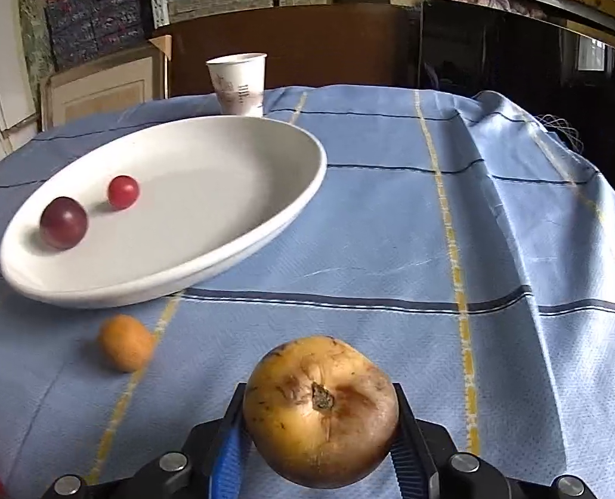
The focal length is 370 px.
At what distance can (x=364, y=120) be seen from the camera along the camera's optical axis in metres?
0.427

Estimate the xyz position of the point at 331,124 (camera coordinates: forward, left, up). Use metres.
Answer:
(0.416, -0.027, 0.148)

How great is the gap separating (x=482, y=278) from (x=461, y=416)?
0.091 metres

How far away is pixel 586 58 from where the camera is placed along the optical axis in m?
1.673

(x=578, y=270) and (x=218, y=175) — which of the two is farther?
(x=218, y=175)

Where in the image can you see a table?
(527, 264)

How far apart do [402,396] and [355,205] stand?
18.4cm

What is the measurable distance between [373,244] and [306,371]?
0.481 ft

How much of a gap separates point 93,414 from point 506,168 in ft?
1.248

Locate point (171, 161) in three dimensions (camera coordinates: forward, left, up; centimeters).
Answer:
(33.5, 13.2, 8.9)

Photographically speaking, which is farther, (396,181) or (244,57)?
(244,57)

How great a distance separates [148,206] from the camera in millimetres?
278

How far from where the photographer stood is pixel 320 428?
0.085 meters

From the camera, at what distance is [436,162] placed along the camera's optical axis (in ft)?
1.077

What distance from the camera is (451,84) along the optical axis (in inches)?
40.71

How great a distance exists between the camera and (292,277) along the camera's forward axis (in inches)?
8.21

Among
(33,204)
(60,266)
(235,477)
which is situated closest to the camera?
(235,477)

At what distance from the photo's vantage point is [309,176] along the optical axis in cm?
24.0
